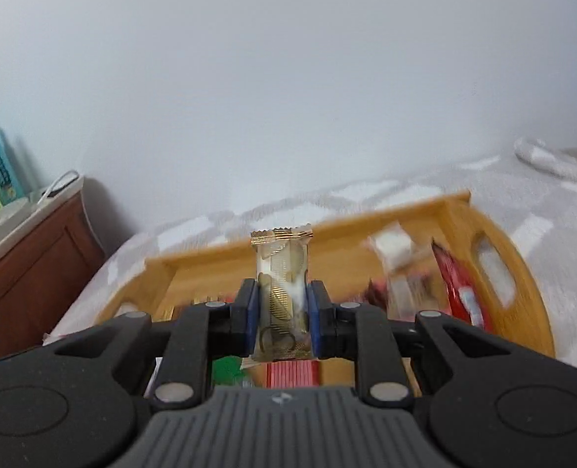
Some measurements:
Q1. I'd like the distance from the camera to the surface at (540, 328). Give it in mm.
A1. Approx. 182 mm.

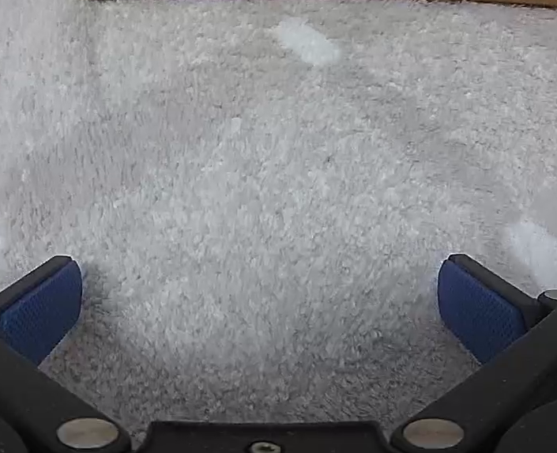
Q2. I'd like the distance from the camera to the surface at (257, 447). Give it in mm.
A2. Approx. 66 mm.

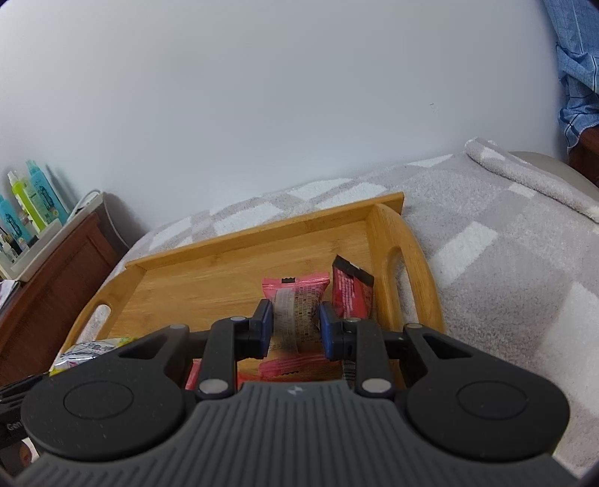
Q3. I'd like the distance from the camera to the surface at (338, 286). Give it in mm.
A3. Approx. 178 mm.

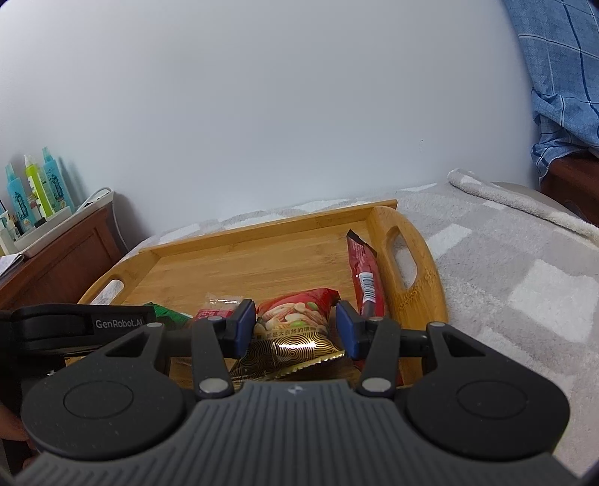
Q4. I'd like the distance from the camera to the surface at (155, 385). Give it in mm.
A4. Approx. 52 mm.

